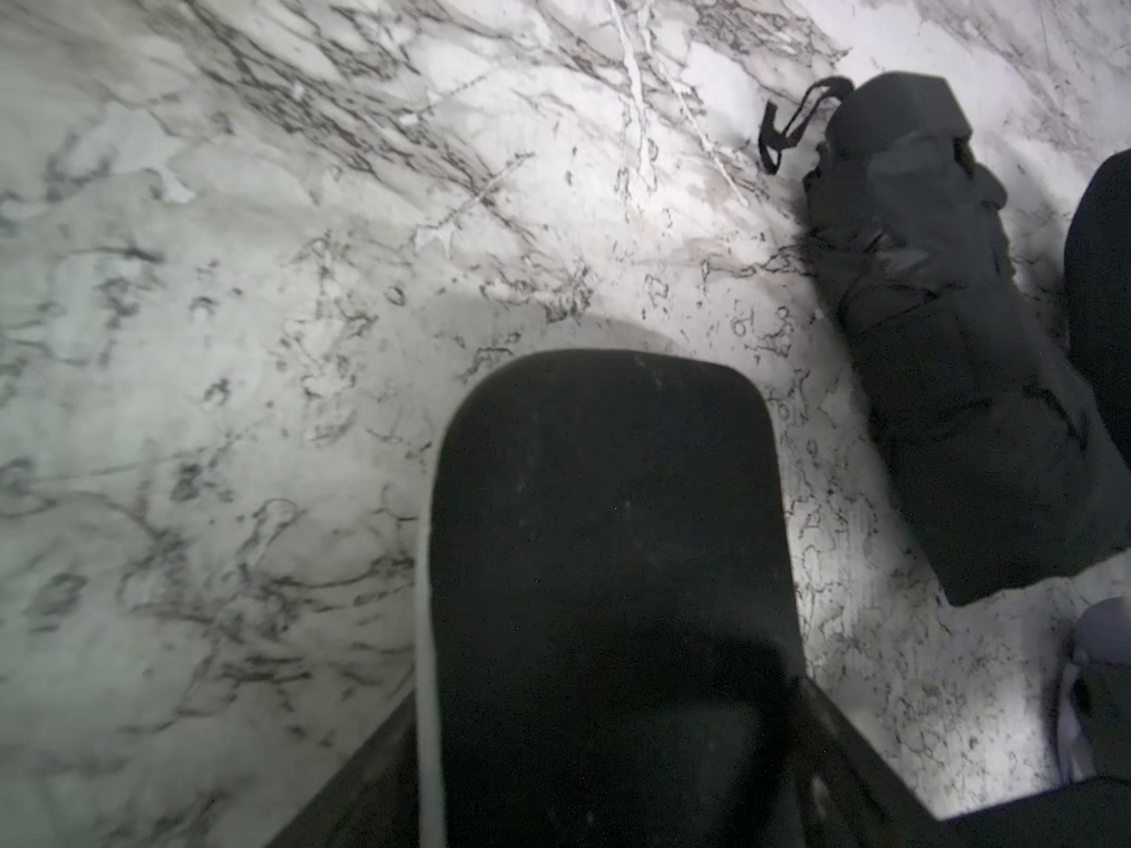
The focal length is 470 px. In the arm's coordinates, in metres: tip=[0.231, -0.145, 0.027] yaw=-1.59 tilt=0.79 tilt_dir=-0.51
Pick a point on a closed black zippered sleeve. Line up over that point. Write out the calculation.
Closed black zippered sleeve: pixel (949, 347)
Where the gripper would land: (603, 700)
Gap right in the picture ≈ 0.105 m
Gap up in the picture ≈ 0.081 m
Picture right, in the arm's axes = (cos(yaw), sin(yaw)) = (cos(-1.59), sin(-1.59)) = (-0.019, -1.000)
Picture up, in the arm's axes = (-sin(yaw), cos(yaw)) = (1.000, -0.019)
Move = gap right × picture right + gap up × picture up = 0.105 × (-0.019, -1.000) + 0.081 × (1.000, -0.019) = (0.079, -0.107) m
New position = tip + move = (0.231, -0.145) + (0.079, -0.107) = (0.310, -0.252) m
Length of the move = √(0.079² + (-0.107)²) = 0.133 m
Lined up to begin with (within 0.02 m)? 0.133 ≥ 0.02, so no
